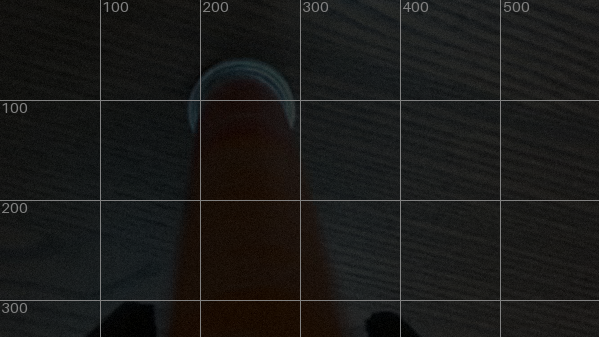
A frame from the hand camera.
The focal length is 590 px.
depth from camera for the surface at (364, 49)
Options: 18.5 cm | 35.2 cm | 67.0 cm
18.5 cm
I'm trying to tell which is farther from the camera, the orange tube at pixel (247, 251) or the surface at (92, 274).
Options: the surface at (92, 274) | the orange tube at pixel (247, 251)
the surface at (92, 274)
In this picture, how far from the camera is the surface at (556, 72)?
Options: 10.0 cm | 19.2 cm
19.2 cm
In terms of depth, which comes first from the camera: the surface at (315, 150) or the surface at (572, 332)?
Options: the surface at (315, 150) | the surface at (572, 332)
the surface at (315, 150)
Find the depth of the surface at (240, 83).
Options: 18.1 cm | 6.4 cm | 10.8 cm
18.1 cm
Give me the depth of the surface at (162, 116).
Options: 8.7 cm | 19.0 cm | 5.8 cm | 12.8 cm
19.0 cm
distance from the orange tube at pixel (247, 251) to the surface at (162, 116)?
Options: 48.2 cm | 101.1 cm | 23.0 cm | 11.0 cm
11.0 cm
